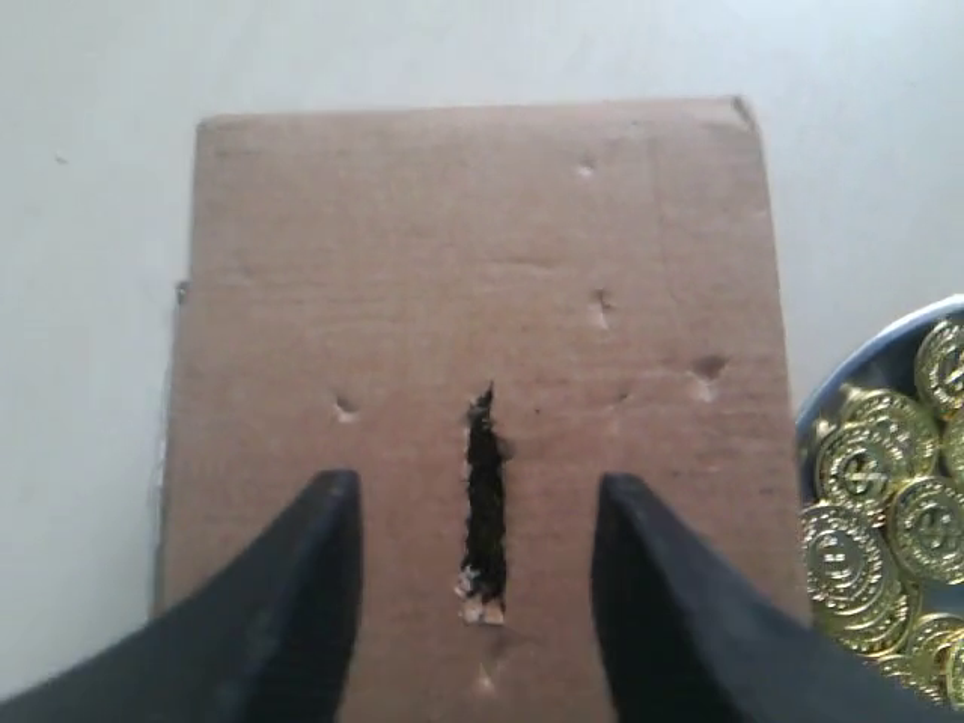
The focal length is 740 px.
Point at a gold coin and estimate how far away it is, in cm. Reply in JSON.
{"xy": [925, 523], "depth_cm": 24.1}
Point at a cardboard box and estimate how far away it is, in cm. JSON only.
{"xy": [570, 255], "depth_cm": 16.5}
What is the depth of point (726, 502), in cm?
15.1
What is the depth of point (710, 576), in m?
0.092
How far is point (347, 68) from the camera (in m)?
0.300
